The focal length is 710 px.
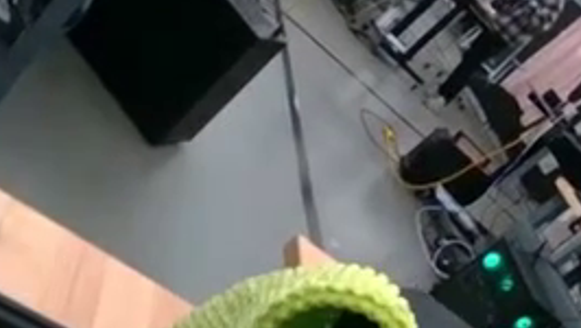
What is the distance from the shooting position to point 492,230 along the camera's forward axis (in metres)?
4.24

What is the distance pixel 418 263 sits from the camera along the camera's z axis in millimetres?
3867

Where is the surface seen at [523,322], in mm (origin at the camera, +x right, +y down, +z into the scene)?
(1101, 749, 3250)

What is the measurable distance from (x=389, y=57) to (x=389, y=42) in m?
0.12

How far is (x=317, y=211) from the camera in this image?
11.173 ft

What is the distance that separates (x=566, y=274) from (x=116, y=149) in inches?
96.73

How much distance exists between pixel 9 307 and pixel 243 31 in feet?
7.13

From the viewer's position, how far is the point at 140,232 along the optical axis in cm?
235.1

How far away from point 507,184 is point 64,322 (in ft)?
13.80

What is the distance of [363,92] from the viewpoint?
202.88 inches

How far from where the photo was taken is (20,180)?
83.48 inches

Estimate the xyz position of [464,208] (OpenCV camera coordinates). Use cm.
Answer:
(109.3, 28.5, 438.6)

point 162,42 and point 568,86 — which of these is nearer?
point 162,42

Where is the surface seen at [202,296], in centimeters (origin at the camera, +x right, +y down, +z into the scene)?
(-29.2, 44.3, 233.8)

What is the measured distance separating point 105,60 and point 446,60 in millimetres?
3190

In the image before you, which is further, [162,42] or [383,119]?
[383,119]

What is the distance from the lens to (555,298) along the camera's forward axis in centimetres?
339.7

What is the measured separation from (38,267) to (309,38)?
4664mm

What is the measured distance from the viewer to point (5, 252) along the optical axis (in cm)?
51.7

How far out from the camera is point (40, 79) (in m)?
2.54
